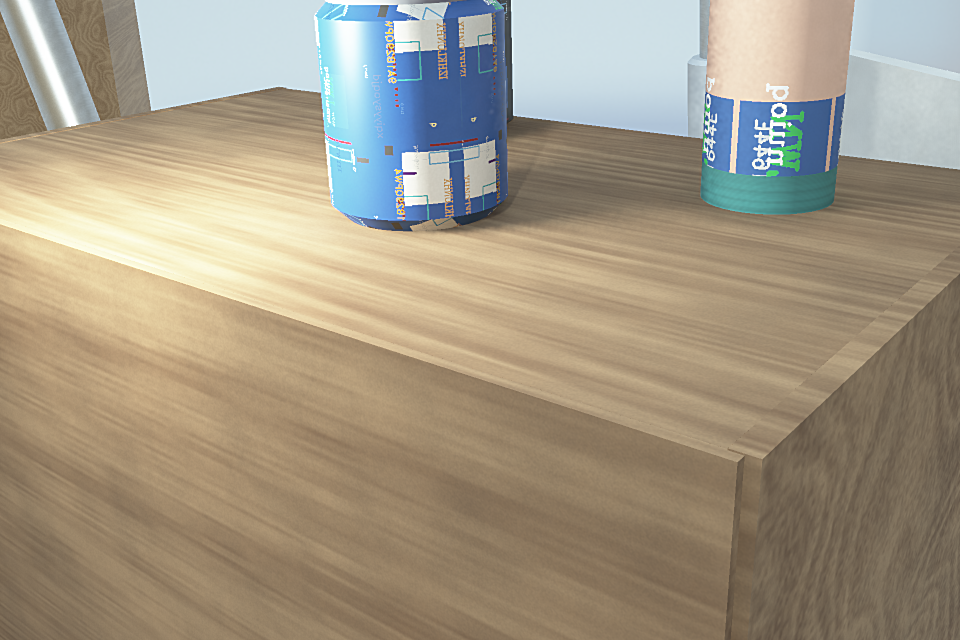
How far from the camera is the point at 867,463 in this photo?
0.286 m

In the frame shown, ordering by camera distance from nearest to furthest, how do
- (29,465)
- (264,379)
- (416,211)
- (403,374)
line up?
(403,374)
(264,379)
(416,211)
(29,465)

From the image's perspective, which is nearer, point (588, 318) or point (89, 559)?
point (588, 318)

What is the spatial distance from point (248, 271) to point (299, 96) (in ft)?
1.174

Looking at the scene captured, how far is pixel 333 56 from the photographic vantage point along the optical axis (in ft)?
1.202

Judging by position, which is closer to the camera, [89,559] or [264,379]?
[264,379]

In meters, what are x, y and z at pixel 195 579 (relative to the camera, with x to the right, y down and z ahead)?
(-0.112, 0.103, 0.401)

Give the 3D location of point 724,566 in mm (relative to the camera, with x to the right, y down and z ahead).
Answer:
(56, 56, 231)

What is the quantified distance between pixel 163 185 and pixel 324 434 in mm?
203

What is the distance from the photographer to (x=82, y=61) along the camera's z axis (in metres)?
1.937

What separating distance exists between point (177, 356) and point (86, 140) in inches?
10.33

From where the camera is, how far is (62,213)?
0.424 m

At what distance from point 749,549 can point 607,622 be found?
50 mm

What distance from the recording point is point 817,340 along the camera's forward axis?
0.278 meters

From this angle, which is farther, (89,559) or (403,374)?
(89,559)

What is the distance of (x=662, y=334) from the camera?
286 mm

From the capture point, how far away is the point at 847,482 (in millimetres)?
274

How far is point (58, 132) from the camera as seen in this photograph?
58.8 cm

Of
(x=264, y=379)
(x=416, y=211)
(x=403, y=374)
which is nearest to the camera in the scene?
(x=403, y=374)

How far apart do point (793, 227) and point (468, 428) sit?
17.0 cm

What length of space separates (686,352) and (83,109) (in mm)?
754

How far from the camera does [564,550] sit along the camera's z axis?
26.2cm

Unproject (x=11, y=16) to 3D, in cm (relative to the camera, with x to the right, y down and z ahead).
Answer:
(-39.4, -25.5, 85.1)
